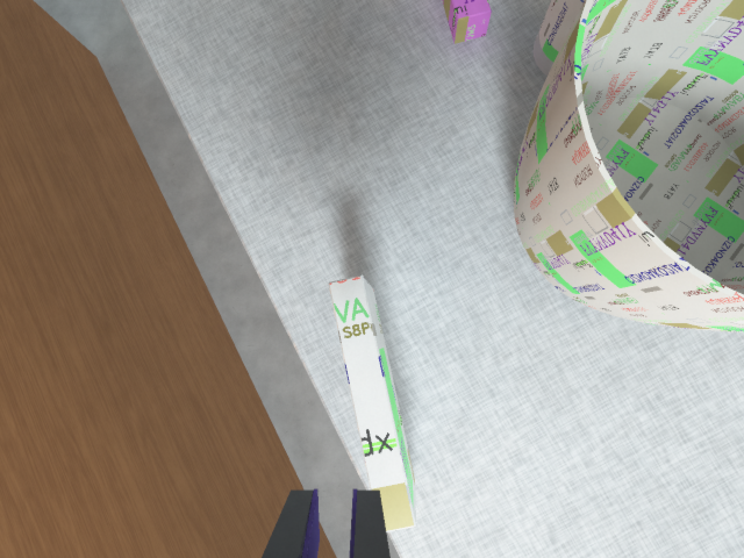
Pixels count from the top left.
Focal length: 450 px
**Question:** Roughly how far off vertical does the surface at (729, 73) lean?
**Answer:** 8 deg

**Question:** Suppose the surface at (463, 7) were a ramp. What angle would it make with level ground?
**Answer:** 0 deg

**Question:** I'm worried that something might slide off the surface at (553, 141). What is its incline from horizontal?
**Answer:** 89 deg

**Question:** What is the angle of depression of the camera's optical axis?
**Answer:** 81 deg

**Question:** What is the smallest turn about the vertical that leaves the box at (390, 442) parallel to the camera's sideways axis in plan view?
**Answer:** 78 deg

